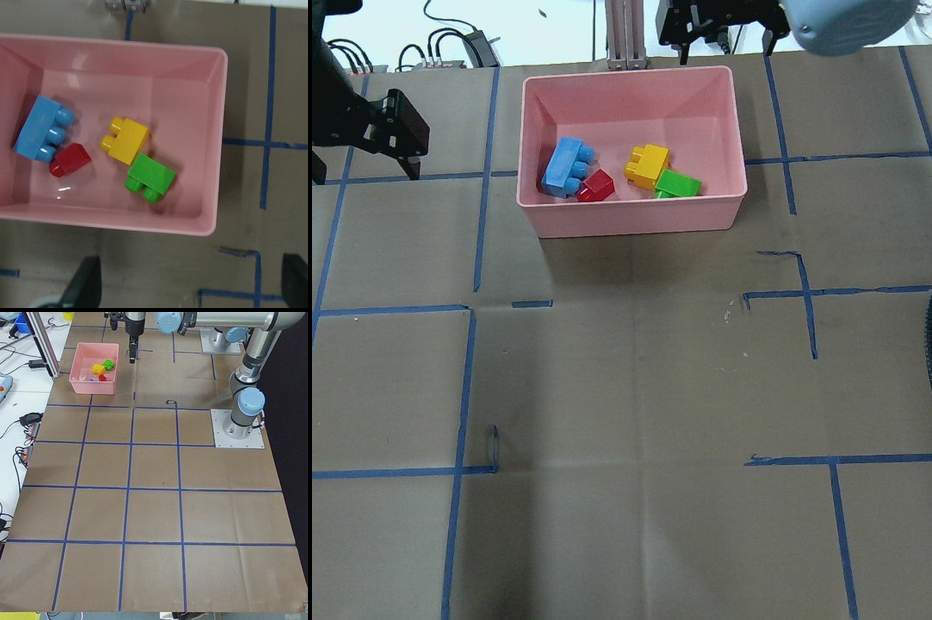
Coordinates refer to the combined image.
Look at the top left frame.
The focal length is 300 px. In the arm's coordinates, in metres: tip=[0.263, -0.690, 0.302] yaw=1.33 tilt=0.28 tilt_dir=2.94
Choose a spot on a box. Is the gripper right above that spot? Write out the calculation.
Box: at (214, 128)
Where the gripper would land: (181, 231)
Error right in the image: about 0.049 m
Error up in the image: about 0.137 m
Image right, in the arm's axes = (cos(yaw), sin(yaw)) = (cos(1.33), sin(1.33)) = (0.238, 0.971)
Image up, in the arm's axes = (-sin(yaw), cos(yaw)) = (-0.971, 0.238)
Move = error right * image right + error up * image up = 0.049 * (0.238, 0.971) + 0.137 * (-0.971, 0.238) = (-0.121, 0.080) m
Target = tip + move = (0.263, -0.690) + (-0.121, 0.080) = (0.142, -0.610) m
Distance to move = sqrt((-0.121)^2 + 0.080^2) = 0.145 m
Lined up (within 0.02 m)? 0.145 >= 0.02, so no
